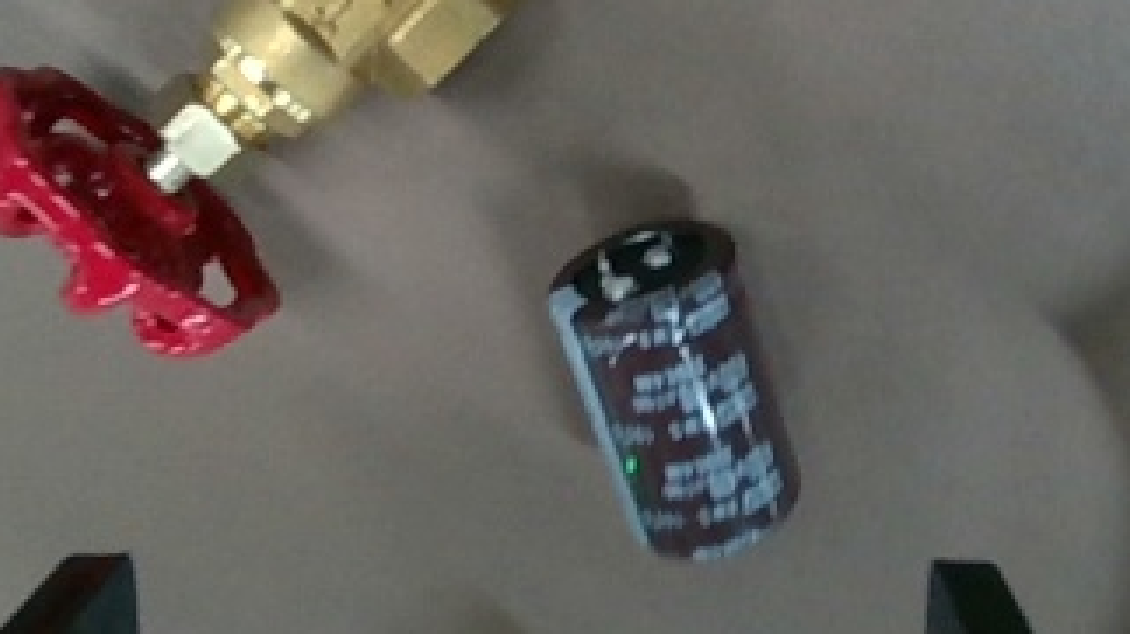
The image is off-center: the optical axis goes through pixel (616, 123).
### Taking the camera as the origin, where is the red handwheel? Express it as x, y, z in meters along x right, y down, z forward.
[-0.070, 0.011, 0.186]

### quick one: x, y, z of the dark electrolytic capacitor from the camera in meters? axes x right, y down, z forward.
[0.008, 0.040, 0.203]

